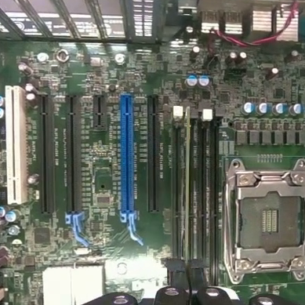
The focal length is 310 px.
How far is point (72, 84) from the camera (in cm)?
23.9
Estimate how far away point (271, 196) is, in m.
0.253
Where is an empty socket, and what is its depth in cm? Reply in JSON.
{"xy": [267, 216], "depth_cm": 25.4}
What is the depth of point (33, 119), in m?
0.236
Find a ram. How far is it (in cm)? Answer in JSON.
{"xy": [188, 184], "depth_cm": 24.5}
